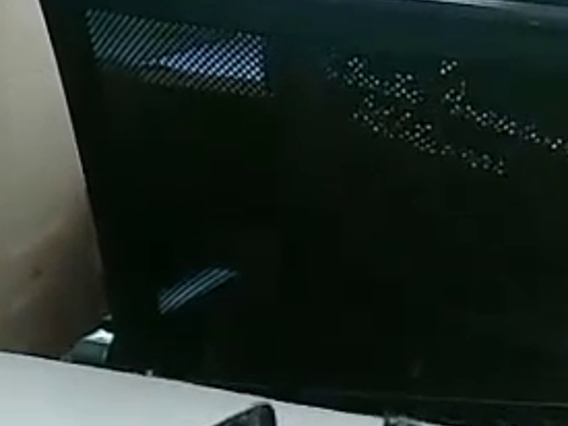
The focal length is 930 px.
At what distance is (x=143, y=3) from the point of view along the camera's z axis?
55.2 centimetres

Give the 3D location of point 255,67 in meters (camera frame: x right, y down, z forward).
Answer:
(-0.016, -0.083, 0.552)

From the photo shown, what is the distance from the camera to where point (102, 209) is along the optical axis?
669 millimetres

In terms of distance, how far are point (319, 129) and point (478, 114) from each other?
96mm

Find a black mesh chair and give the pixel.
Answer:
[467, 160]

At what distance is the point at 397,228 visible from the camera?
587 mm

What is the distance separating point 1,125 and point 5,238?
18.0 cm

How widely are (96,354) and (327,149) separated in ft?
1.083

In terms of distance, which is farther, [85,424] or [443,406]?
[443,406]

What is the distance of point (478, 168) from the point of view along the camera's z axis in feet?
1.797

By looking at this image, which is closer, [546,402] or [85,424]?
[85,424]

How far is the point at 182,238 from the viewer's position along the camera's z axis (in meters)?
0.653

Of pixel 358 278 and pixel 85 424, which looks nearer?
pixel 85 424

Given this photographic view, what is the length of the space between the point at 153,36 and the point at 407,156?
0.164 metres

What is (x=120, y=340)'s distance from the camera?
0.731 m

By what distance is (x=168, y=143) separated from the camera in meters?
0.610

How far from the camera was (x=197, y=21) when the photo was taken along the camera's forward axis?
0.547 meters

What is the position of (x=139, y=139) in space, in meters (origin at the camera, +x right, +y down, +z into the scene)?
(-0.093, -0.046, 0.619)
